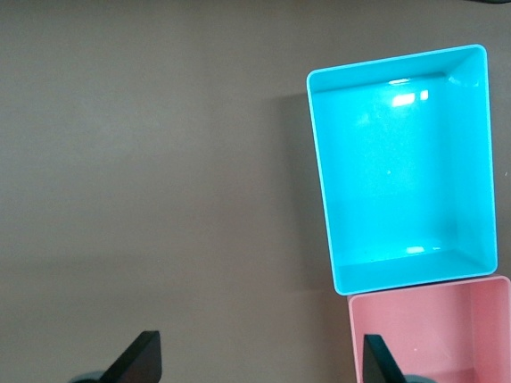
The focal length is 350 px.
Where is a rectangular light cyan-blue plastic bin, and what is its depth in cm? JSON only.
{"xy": [403, 129], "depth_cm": 56.4}
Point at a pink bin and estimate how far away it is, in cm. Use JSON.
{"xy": [447, 330], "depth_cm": 61.0}
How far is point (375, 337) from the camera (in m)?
0.14
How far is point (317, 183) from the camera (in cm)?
57.9
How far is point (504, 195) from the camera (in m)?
0.58
